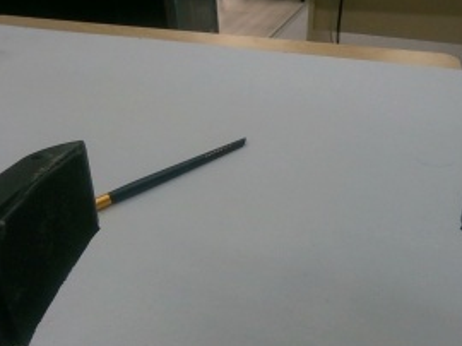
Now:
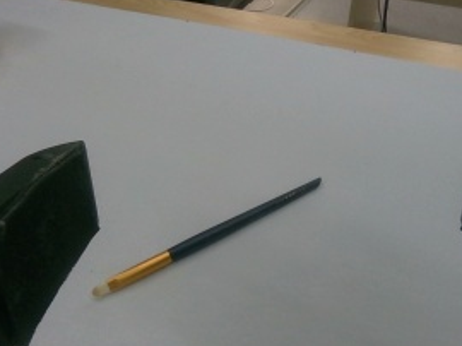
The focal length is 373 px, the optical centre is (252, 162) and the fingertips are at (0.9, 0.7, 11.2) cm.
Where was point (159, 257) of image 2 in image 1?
[101, 198]
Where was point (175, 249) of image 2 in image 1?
[115, 191]
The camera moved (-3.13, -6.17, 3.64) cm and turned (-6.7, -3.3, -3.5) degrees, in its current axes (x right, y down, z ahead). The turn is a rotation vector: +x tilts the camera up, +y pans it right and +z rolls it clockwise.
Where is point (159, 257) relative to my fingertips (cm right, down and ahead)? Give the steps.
Match in image 1: (101, 198)
Lens distortion: small
Without the rotation = (101, 198) rotated by (6.7, 3.3, 3.5) degrees = (125, 146)
Shift in y = 146 − 257 = -111 px
Pixels from centre = 146 − 162 = -16 px
Depth = (focal length × move down − pixels from centre × move ahead) / shift = (373 × (-6.17) − (-16) × 3.64) / (-111) = (-2301.41 − (-58.24)) / (-111) = -2243.17 / (-111) = 20.2 cm
Right of the camera = (x − centre x) × depth / focal length = (159 − 252) × 20.2 / 373 = -5.0 cm
Down from the camera = (y − centre y) × depth / focal length = (257 − 162) × 20.2 / 373 = 5.1 cm
Offset = (right, down, depth) − fingertips = (-5.0, 5.1, 20.2) − (0.9, 0.7, 11.2) = (-5.9, 4.4, 9.0) cm
Between the fingers? no
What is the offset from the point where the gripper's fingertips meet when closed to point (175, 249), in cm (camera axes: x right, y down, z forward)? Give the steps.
Match in image 1: (115, 191)
Lens distortion: small
Without the rotation = (115, 191) rotated by (6.7, 3.3, 3.5) degrees = (139, 140)
Shift in y = 140 − 249 = -109 px
Pixels from centre = 140 − 162 = -22 px
Depth = (focal length × move down − pixels from centre × move ahead) / shift = (373 × (-6.17) − (-22) × 3.64) / (-109) = (-2301.41 − (-80.08)) / (-109) = -2221.33 / (-109) = 20.4 cm
Right of the camera = (x − centre x) × depth / focal length = (175 − 252) × 20.4 / 373 = -4.2 cm
Down from the camera = (y − centre y) × depth / focal length = (249 − 162) × 20.4 / 373 = 4.8 cm
Offset = (right, down, depth) − fingertips = (-4.2, 4.8, 20.4) − (0.9, 0.7, 11.2) = (-5.1, 4.1, 9.2) cm
Between the fingers? no
